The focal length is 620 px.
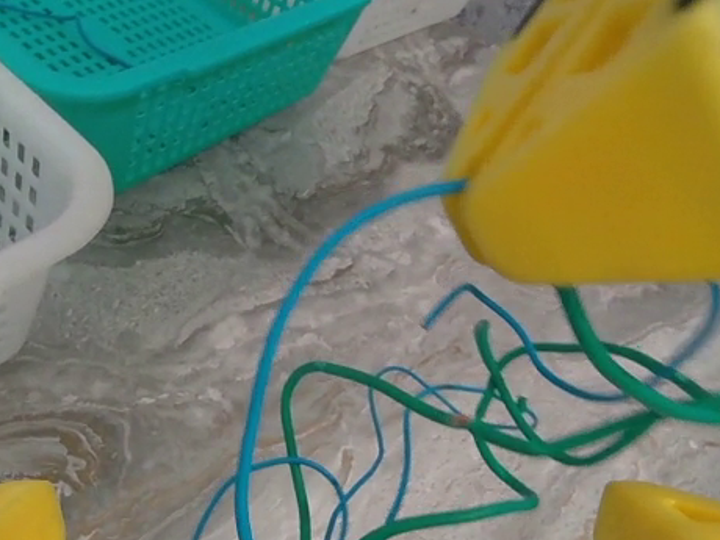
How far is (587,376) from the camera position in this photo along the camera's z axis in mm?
364

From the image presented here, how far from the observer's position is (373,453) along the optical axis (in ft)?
0.961

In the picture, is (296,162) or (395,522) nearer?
(395,522)

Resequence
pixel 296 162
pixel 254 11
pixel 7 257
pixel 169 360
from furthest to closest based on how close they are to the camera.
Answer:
1. pixel 254 11
2. pixel 296 162
3. pixel 169 360
4. pixel 7 257

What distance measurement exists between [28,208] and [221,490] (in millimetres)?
143

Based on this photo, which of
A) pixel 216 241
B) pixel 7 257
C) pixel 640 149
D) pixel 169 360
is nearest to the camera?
pixel 640 149

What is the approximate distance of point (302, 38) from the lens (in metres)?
0.359

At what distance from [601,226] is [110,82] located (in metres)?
0.237

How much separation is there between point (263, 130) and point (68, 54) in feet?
0.483

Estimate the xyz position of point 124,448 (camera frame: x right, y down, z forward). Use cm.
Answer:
(-10.3, 7.8, 26.0)

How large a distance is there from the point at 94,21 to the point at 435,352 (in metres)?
0.351

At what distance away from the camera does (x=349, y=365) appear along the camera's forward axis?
323 mm

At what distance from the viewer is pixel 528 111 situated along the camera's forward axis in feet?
0.274

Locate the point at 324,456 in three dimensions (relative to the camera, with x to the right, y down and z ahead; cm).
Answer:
(-1.7, 8.7, 28.5)

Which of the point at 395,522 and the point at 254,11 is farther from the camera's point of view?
the point at 254,11

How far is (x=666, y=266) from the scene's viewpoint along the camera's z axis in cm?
7.6

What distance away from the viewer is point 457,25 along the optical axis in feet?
2.061

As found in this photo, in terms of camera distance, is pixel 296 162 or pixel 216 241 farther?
pixel 296 162

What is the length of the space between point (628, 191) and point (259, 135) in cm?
37.8

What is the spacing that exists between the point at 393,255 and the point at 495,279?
6.7cm

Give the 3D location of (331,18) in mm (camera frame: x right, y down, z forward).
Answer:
(-16, -139, 341)

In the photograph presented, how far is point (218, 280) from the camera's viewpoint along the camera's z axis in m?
0.335

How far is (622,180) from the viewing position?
7.2 cm
